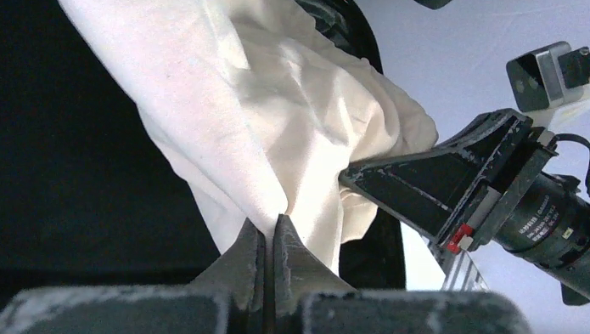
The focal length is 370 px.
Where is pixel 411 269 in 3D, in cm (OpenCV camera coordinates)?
(18.2, 16.2, 57.7)

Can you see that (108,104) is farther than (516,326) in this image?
Yes

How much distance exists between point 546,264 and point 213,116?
25.0cm

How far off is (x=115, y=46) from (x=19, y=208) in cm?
17.4

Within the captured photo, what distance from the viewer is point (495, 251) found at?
2.152 feet

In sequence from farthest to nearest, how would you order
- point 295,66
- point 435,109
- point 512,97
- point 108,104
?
point 435,109 → point 512,97 → point 108,104 → point 295,66

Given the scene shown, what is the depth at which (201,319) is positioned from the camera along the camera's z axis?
0.032 metres

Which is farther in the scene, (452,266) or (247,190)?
(452,266)

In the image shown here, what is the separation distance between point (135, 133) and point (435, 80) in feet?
1.423

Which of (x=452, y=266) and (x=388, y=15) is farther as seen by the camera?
(x=452, y=266)

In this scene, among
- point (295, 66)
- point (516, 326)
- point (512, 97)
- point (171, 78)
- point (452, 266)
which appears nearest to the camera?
point (516, 326)

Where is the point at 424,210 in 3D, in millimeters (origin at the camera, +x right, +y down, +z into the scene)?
(89, 30, 255)

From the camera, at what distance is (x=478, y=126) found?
0.264 m

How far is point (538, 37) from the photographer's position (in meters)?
0.449

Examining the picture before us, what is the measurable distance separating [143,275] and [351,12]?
1.186ft

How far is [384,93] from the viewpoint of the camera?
0.887 ft

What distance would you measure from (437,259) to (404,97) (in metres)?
0.447

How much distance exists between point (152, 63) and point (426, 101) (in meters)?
0.516

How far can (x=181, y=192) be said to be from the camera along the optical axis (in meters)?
0.290

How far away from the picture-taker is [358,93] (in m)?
0.248

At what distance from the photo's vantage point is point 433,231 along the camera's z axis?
0.824ft

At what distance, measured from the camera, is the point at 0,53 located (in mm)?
232

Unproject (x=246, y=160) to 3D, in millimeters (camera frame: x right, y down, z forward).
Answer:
(-17, -2, 124)
